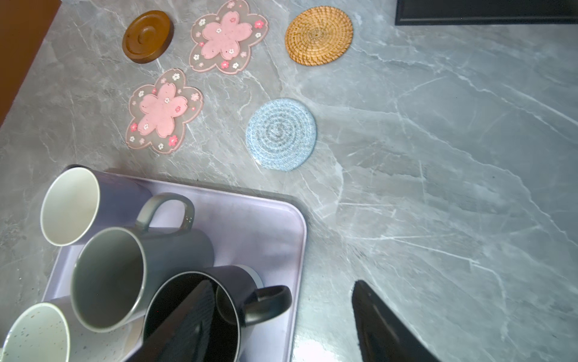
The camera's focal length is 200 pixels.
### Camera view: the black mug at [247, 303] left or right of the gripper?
left

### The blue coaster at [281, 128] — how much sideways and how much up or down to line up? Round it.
right 0.00 metres, up 0.01 metres

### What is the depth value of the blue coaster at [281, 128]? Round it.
roughly 0.30 metres

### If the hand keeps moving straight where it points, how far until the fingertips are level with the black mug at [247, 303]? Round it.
roughly 0.05 metres

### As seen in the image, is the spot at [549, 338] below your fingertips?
yes

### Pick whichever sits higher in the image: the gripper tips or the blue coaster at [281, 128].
the blue coaster at [281, 128]

